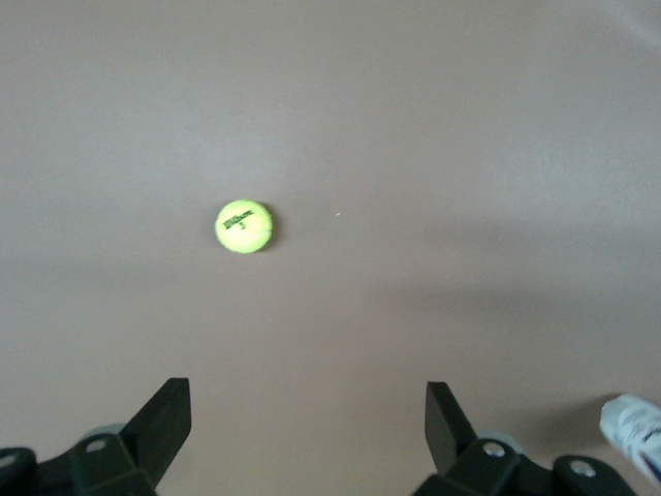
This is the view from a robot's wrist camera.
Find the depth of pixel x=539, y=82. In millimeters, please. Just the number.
508
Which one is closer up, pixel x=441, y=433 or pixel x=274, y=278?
pixel x=441, y=433
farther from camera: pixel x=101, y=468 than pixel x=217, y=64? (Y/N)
N
